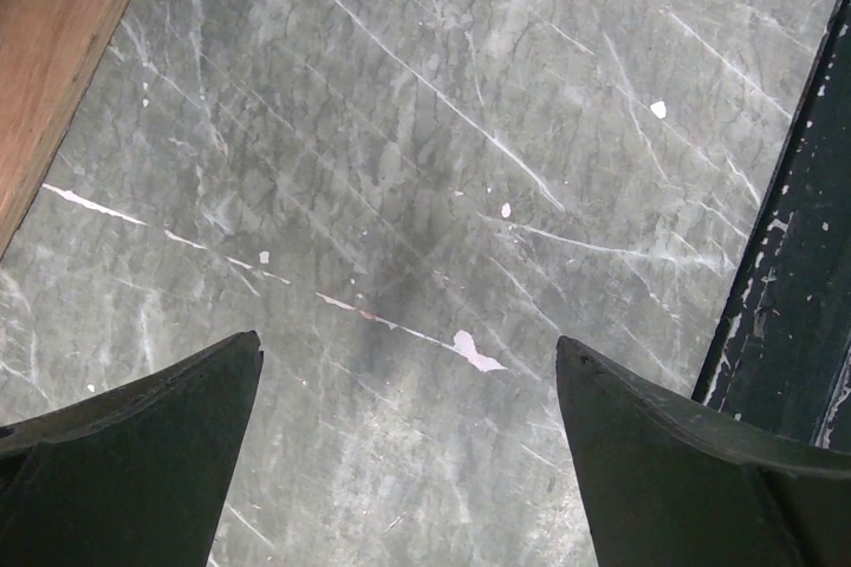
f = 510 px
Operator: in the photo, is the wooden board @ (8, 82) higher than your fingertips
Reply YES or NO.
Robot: YES
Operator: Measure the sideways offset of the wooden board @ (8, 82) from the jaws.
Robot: left: 24.4 cm
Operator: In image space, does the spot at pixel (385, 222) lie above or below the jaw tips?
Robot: above
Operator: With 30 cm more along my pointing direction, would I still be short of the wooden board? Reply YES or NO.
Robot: NO
